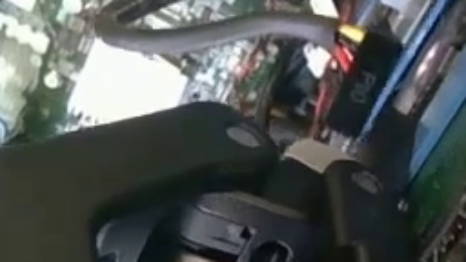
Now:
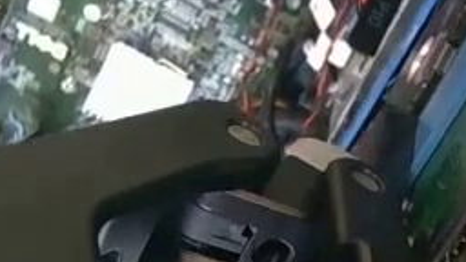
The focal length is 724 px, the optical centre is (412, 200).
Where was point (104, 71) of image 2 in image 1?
[89, 65]
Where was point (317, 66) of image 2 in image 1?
[318, 72]
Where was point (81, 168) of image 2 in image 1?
on the gripper
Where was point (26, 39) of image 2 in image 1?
[3, 29]
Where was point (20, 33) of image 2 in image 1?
out of view
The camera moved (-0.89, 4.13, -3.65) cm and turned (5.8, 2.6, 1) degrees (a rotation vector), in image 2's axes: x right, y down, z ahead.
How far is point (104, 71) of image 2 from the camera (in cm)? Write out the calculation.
Match in image 1: (89, 65)
Lens distortion: small
With the camera's turn undone = (89, 65) rotated by (-5.8, -2.6, -1) degrees = (52, 144)
Parallax in y = 144 − 71 = 73 px
Pixels from centre = 144 − 200 = -56 px
Depth = (focal length × move down − pixels from centre × move ahead) ÷ parallax = (724 × 4.13 − (-56) × (-3.65)) ÷ 73 = (2990.12 − 204.4) ÷ 73 = 2785.72 ÷ 73 = 38.2 cm
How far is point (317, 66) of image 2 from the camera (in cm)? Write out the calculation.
Match in image 1: (318, 72)
Lens distortion: small
With the camera's turn undone = (318, 72) rotated by (-5.8, -2.6, -1) degrees = (284, 148)
Parallax in y = 148 − 66 = 82 px
Pixels from centre = 148 − 200 = -52 px
Depth = (focal length × move down − pixels from centre × move ahead) ÷ parallax = (724 × 4.13 − (-52) × (-3.65)) ÷ 82 = (2990.12 − 189.8) ÷ 82 = 2800.32 ÷ 82 = 34.2 cm
